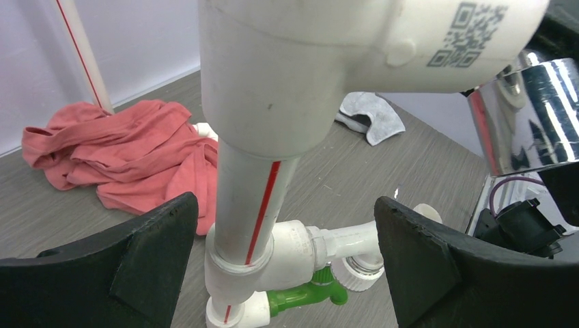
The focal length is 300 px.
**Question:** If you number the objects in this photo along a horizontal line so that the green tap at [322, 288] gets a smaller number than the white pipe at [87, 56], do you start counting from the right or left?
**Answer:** right

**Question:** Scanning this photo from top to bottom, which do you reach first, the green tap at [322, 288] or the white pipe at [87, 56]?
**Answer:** the white pipe

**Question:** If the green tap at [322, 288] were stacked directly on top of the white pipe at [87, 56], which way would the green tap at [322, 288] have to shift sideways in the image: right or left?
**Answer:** left

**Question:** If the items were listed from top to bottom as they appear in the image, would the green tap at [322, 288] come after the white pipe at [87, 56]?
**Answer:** yes

